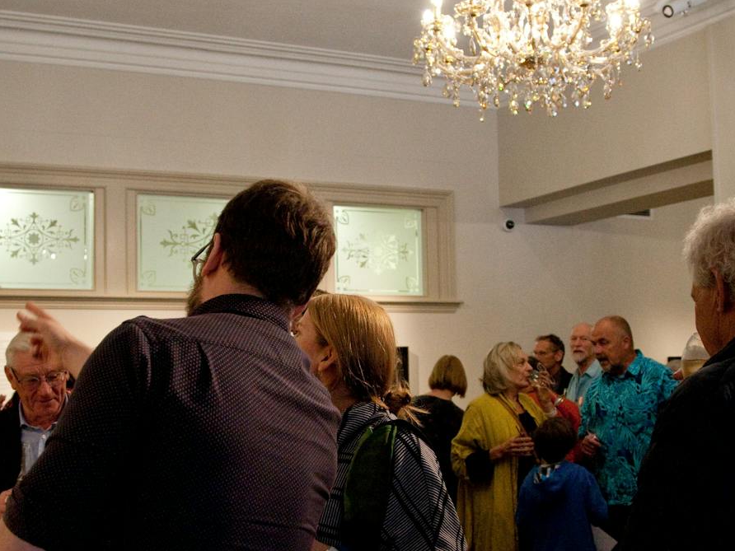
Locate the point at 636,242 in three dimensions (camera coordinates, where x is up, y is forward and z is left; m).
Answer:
(0.29, 9.03, -2.42)

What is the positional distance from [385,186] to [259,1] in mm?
1888

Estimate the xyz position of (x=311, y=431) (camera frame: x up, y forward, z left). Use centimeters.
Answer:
(-22, 135, 8)

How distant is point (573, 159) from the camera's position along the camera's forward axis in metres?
7.61

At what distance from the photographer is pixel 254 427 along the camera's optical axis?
1240 mm

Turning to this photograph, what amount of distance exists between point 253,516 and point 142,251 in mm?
6112

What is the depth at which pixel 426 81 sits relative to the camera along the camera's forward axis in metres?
4.92

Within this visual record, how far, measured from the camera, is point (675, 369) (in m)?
8.11

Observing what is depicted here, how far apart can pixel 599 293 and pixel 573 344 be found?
108 inches

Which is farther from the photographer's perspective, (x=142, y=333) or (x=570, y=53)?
(x=570, y=53)

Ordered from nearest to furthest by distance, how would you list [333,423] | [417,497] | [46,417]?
1. [333,423]
2. [417,497]
3. [46,417]

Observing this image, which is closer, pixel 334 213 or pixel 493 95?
pixel 493 95

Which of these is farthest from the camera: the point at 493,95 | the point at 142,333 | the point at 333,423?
the point at 493,95

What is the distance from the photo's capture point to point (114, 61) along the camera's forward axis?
7096 mm

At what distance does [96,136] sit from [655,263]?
5118 mm

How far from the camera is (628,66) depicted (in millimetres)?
7191

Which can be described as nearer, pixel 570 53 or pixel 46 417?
pixel 46 417

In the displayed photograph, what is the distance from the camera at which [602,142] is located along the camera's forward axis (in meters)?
7.35

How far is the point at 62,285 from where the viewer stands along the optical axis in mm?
6860

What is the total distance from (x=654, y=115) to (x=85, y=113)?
3.96m

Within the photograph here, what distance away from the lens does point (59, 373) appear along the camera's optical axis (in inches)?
119

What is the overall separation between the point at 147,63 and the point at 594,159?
335 centimetres

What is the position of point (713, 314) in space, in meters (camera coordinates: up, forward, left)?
(-0.07, 1.68, -0.58)
